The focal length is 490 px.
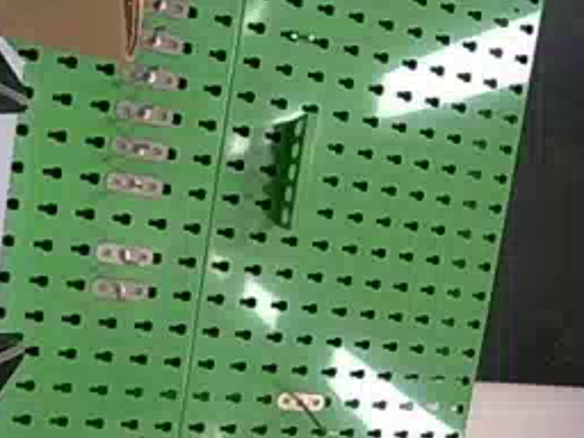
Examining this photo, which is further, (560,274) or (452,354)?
(560,274)

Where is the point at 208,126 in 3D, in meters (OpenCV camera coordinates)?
(-0.128, -0.140, 0.742)

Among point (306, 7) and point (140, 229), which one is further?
point (306, 7)

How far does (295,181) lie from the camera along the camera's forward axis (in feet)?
2.345

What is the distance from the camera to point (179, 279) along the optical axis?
730 mm

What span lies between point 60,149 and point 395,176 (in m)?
0.523

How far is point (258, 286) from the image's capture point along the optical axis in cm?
77.2

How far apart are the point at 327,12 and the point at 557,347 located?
858 millimetres

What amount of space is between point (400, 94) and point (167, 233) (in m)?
0.441

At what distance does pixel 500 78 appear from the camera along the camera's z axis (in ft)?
2.906

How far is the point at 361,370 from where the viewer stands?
2.790ft

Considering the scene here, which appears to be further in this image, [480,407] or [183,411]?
[480,407]

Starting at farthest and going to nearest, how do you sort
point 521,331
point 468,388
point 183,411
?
point 521,331 > point 468,388 > point 183,411

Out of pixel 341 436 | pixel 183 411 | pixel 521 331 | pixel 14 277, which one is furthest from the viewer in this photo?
pixel 521 331

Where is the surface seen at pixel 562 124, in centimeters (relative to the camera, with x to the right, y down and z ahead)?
(55.9, -19.7, 109.0)

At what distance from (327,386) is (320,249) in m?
0.229

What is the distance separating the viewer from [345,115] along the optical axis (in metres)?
0.805

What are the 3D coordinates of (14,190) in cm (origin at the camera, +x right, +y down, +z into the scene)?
(-38.6, -4.0, 64.6)

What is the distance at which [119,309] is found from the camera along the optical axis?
705 millimetres

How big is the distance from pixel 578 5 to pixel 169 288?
3.348ft

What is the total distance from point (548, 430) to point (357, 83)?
897mm

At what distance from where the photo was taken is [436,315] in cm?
87.9

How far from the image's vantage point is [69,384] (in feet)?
2.282
